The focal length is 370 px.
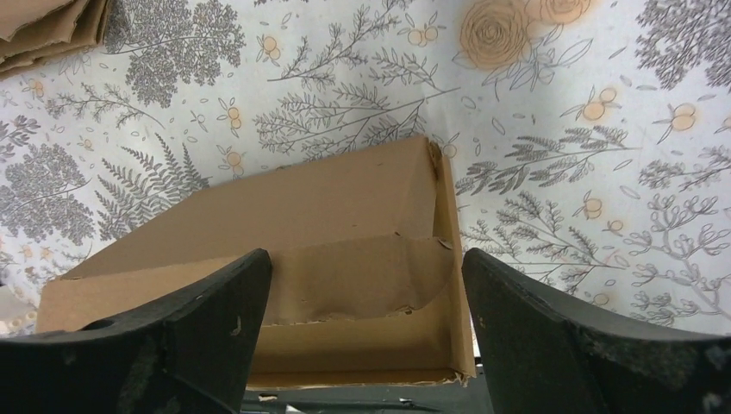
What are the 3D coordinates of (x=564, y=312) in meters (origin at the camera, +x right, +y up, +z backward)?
(0.043, -0.022, -0.082)

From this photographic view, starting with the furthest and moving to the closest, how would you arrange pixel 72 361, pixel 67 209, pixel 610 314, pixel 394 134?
pixel 67 209, pixel 394 134, pixel 610 314, pixel 72 361

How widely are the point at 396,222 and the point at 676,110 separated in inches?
7.52

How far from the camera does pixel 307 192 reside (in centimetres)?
21.6

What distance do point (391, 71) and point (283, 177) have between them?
10.6 cm

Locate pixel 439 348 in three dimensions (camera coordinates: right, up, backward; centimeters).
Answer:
(4.2, -8.3, -22.3)

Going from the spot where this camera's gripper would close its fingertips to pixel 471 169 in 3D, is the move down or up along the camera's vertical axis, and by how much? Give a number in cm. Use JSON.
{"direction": "up", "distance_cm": 4.7}

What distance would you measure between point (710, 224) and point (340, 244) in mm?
236

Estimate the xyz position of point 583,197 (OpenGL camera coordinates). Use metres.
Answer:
(0.140, 0.009, -0.242)

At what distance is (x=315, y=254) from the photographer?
0.15 m

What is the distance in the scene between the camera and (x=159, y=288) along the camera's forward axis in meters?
0.17

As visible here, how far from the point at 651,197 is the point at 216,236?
0.26 m

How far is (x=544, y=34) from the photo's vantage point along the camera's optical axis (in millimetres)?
220

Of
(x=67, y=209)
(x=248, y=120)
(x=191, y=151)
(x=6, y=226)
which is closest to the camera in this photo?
(x=248, y=120)

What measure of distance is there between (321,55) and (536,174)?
0.17 meters

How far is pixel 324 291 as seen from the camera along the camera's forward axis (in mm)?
146

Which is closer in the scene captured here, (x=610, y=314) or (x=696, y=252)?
(x=610, y=314)

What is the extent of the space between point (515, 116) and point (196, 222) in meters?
0.21

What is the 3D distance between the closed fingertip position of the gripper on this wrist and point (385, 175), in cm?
6.6

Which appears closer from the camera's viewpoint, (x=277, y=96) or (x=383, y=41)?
(x=383, y=41)

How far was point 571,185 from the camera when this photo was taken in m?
0.24

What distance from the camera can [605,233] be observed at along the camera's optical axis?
24.5 centimetres

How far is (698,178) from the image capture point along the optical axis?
221mm

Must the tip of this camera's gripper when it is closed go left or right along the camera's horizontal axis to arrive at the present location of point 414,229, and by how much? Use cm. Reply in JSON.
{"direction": "right", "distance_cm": 2.0}

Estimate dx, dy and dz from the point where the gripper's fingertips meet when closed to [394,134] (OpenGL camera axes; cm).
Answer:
(1.9, 7.2, -11.4)

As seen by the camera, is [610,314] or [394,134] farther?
[394,134]

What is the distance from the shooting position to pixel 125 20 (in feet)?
0.96
